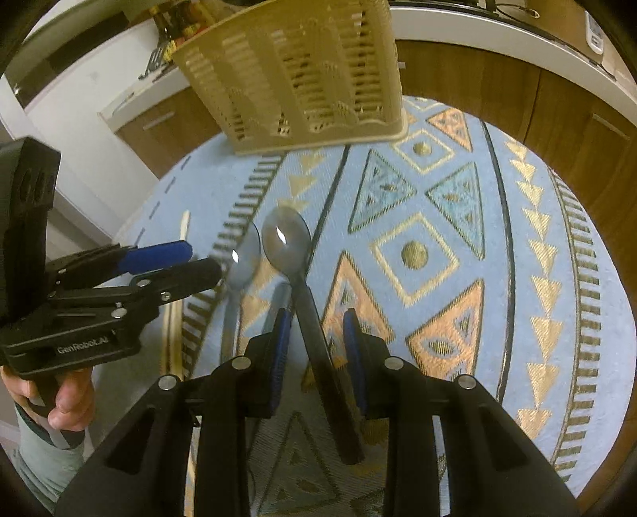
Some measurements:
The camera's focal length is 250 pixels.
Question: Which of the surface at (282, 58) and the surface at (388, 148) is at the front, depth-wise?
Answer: the surface at (282, 58)

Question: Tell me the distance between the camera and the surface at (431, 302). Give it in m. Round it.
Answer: 0.13 metres

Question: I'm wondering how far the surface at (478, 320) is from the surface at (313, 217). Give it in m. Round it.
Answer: 0.13 metres

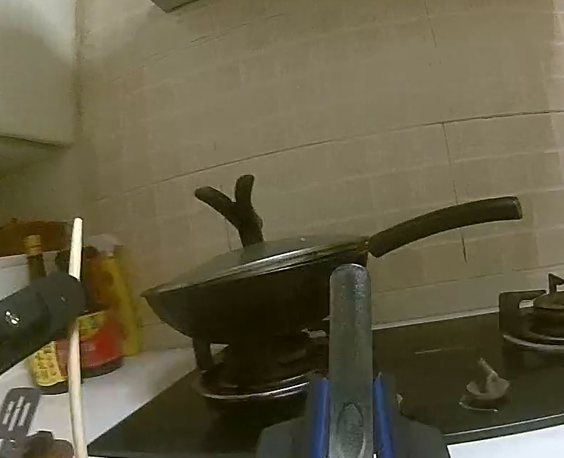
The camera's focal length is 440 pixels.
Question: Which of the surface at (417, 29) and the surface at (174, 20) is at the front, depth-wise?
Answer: the surface at (417, 29)

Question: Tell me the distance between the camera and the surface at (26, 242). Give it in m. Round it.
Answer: 0.69 metres

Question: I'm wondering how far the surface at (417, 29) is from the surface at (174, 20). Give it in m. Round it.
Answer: 0.54 metres

